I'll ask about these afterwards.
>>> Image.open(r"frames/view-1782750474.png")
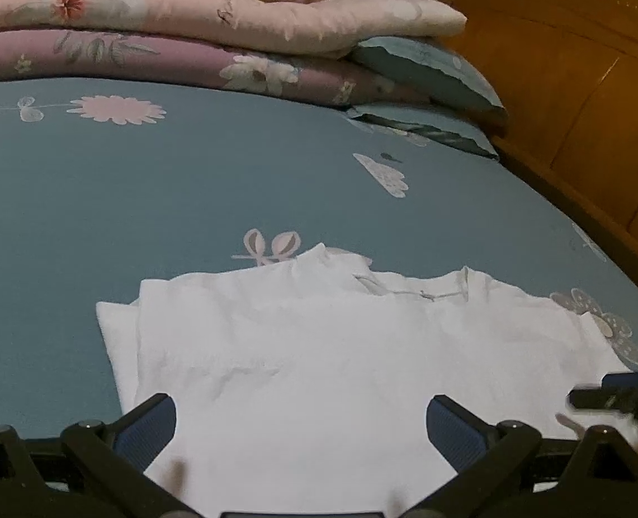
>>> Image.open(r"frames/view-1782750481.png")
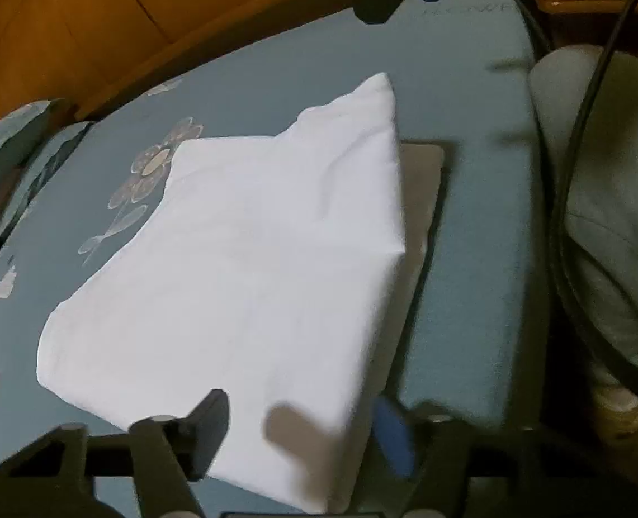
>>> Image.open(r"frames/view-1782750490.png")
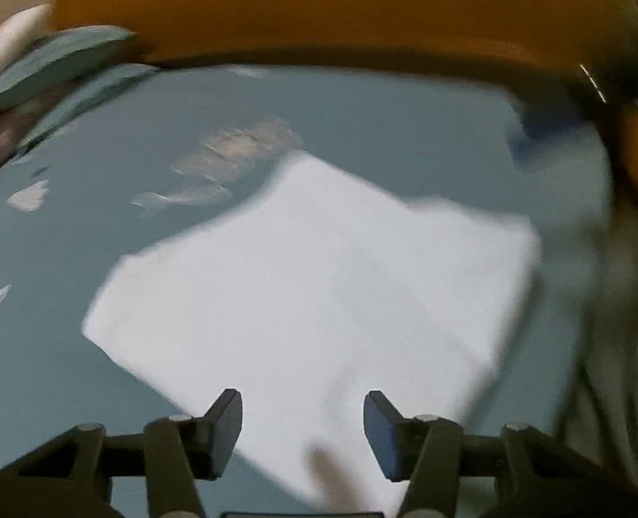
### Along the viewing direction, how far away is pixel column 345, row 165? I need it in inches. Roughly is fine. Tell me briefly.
Around 17 inches.

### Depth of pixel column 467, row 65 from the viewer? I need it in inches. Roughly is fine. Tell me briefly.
About 23 inches from the camera.

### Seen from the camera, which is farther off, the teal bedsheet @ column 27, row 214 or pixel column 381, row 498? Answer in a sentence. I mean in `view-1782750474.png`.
The teal bedsheet @ column 27, row 214 is the farther one.

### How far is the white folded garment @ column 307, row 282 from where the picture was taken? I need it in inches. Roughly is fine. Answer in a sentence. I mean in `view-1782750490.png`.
It's 12 inches away.

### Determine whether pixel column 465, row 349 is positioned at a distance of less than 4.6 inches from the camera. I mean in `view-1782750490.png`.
No.

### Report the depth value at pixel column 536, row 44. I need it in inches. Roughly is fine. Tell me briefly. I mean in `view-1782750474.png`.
About 37 inches from the camera.

